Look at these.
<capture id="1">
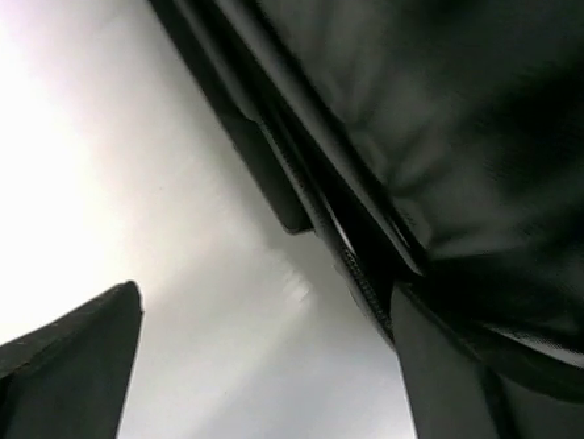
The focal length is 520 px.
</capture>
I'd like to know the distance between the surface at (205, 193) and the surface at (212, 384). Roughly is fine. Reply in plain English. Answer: The straight-line distance between the surface at (205, 193) and the surface at (212, 384) is 10 centimetres.
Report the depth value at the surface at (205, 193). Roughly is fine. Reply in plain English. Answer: The range from the camera to the surface at (205, 193) is 28 centimetres.
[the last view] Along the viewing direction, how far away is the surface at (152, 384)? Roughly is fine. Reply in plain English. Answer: The distance from the camera to the surface at (152, 384) is 26 centimetres.
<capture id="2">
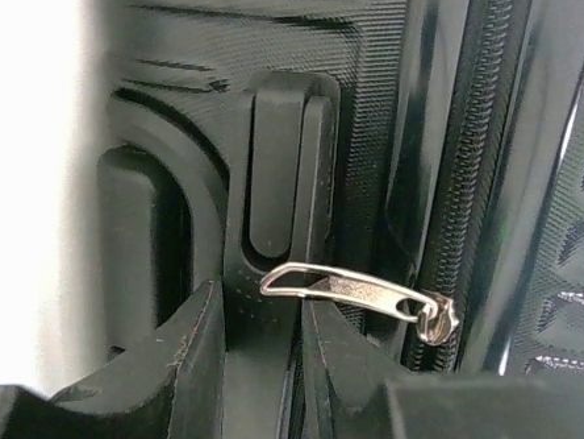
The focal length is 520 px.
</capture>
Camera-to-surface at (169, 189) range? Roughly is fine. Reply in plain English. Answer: In this image, the depth of the surface at (169, 189) is roughly 17 centimetres.
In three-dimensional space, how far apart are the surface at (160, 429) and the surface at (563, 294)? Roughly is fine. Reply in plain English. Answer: The distance from the surface at (160, 429) to the surface at (563, 294) is 12 centimetres.
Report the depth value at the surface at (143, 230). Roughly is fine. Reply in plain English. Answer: Seen from the camera, the surface at (143, 230) lies at a depth of 17 centimetres.
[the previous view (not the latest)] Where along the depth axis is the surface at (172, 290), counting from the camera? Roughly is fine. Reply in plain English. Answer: The surface at (172, 290) lies at roughly 27 centimetres from the camera.
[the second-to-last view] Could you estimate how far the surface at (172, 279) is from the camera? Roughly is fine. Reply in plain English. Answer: By my estimate, the surface at (172, 279) is 27 centimetres from the camera.
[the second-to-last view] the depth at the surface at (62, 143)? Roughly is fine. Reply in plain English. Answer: The camera is separated from the surface at (62, 143) by 27 centimetres.
